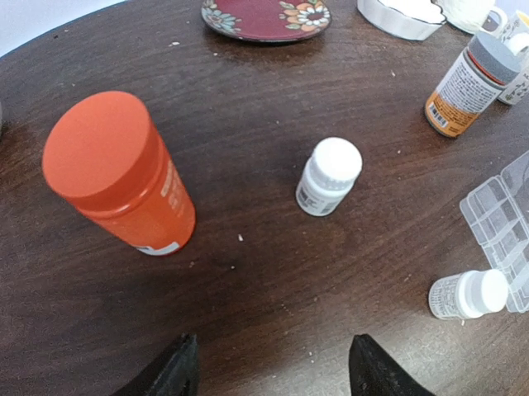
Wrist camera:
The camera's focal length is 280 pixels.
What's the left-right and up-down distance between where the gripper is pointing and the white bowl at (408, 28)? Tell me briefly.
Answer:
Translate 6.9 inches to the right and 7.2 inches up.
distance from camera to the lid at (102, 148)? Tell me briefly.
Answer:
3.6 inches from the camera.
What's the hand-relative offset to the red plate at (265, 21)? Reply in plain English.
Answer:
Approximately 0.5 inches to the left, 6.8 inches up and 11.3 inches forward.
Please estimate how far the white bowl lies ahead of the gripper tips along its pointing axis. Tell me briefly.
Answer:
I'd say 11.6 inches.
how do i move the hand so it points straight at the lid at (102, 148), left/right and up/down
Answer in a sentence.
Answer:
The offset is 2.6 inches to the left and 2.7 inches up.
